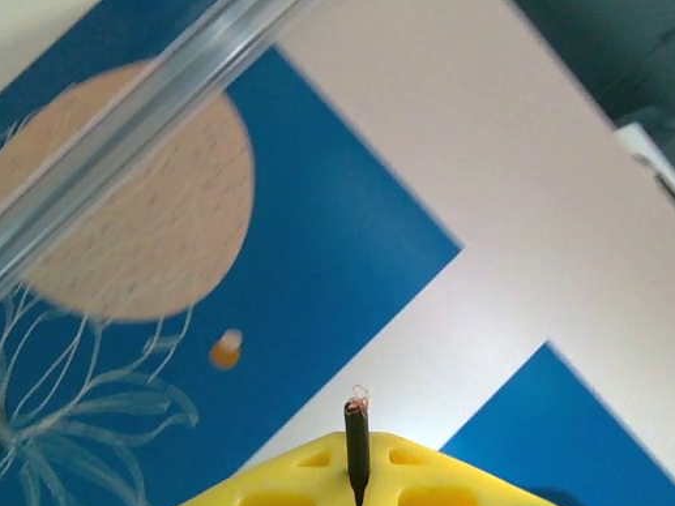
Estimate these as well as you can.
Point column 622, row 71 appears at a camera distance of 211.3 cm.
The distance between the camera and point column 379, row 441 comes out to 8.5 cm.
Seen from the camera, point column 172, row 446 lies at a depth of 45.6 cm.
The camera is separated from point column 218, row 449 by 45.9 cm.
